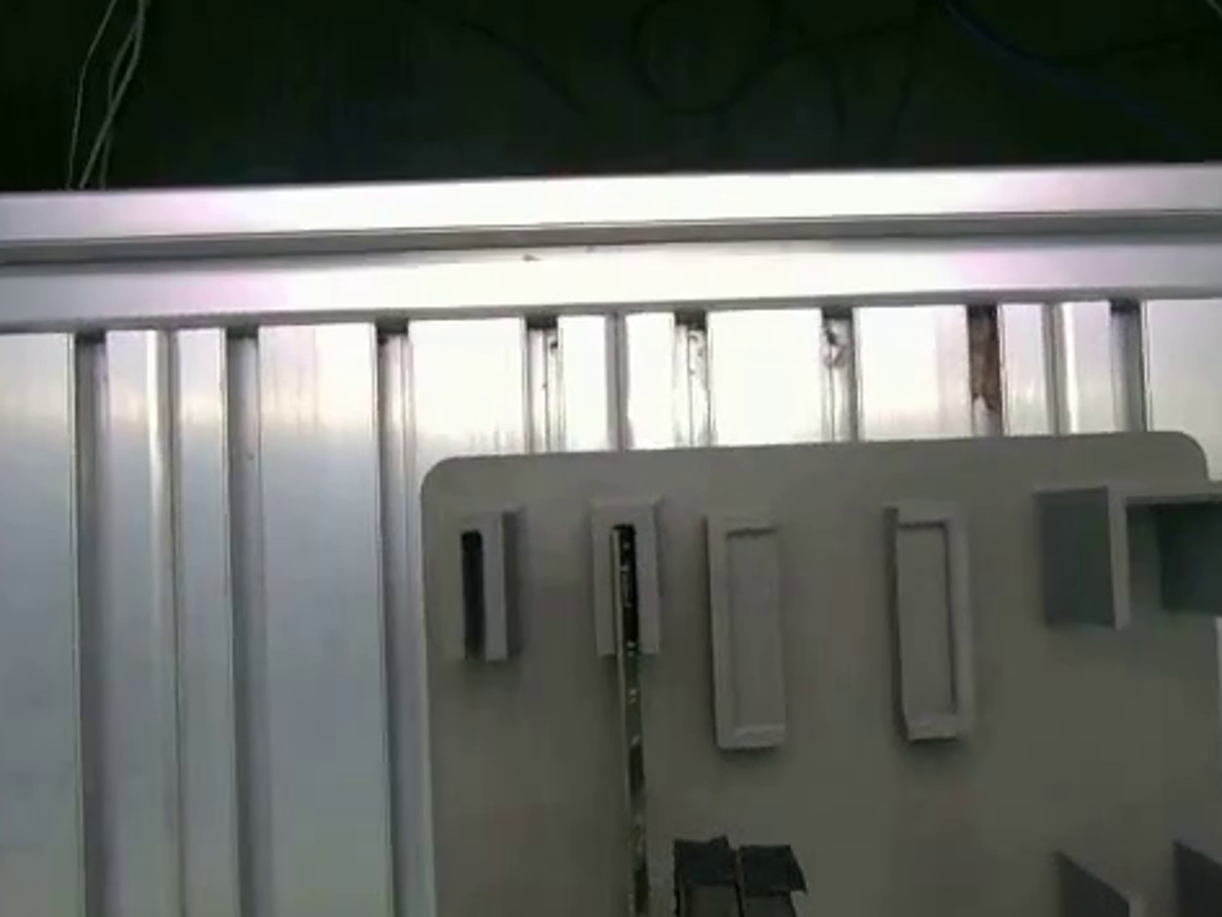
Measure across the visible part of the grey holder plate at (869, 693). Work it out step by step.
Physical size ~ 20.6 cm
Edge pixels: (433, 758), (1218, 734)
Size in the image = sqrt((1218 - 433)**2 + (758 - 734)**2) = 785 px
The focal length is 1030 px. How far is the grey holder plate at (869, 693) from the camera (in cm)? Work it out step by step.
Distance from the camera = focal length * physical size / size in the image = 1030 * 20.6 / 785 = 27.0 cm
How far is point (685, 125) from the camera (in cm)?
111.6
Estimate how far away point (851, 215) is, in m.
0.278
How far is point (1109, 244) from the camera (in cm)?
28.1
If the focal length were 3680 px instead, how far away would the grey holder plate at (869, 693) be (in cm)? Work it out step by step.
Distance from the camera = focal length * physical size / size in the image = 3680 * 20.6 / 785 = 96.6 cm
